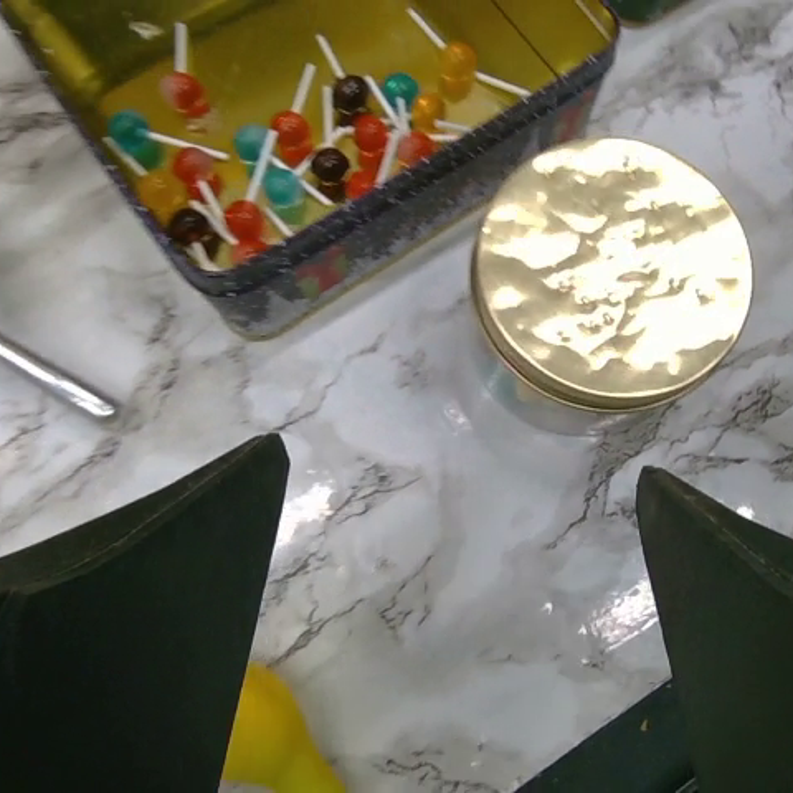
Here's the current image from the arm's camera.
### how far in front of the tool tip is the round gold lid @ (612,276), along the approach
About 6.7 cm

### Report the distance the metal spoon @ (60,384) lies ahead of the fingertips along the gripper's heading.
About 6.0 cm

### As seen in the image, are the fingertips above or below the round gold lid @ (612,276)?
Below

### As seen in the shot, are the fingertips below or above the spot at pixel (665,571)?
Above

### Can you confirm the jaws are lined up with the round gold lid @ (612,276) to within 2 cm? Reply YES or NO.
NO

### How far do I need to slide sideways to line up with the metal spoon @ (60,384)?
Left 13.3 cm

